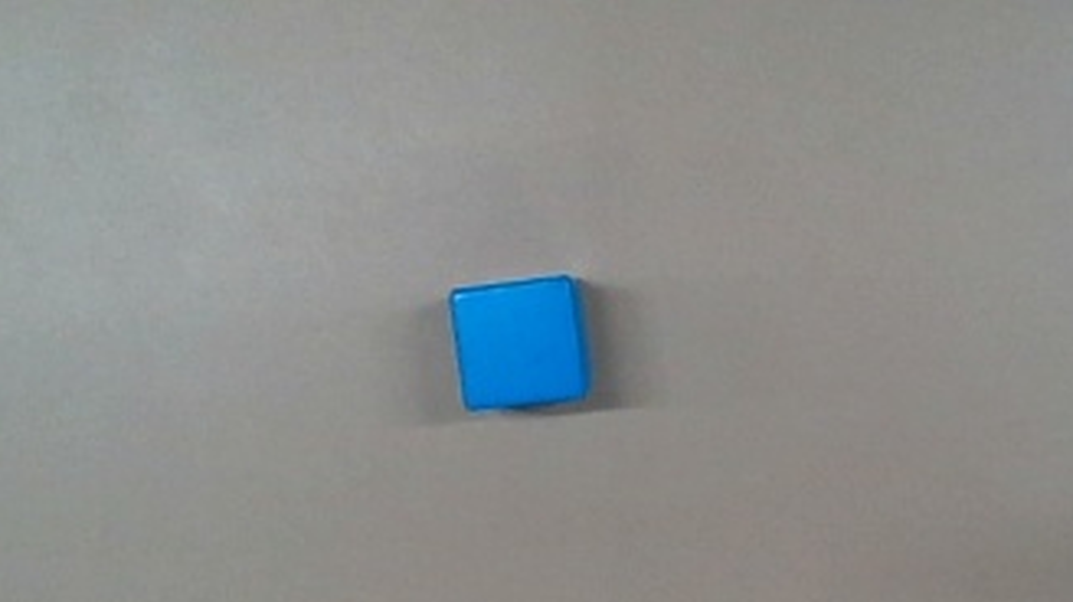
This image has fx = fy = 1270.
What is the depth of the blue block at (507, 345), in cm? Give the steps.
True size ≈ 5.1 cm
Endpoints: (459, 352), (586, 335)
Apparent size = √((586 - 459)² + (352 - 335)²) = 128 px
Distance from the camera = focal length · true size / apparent size = 1270 · 5.1 / 128 = 50.6 cm
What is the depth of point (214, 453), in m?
0.566
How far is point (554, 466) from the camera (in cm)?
56.1
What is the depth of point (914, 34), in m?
0.540
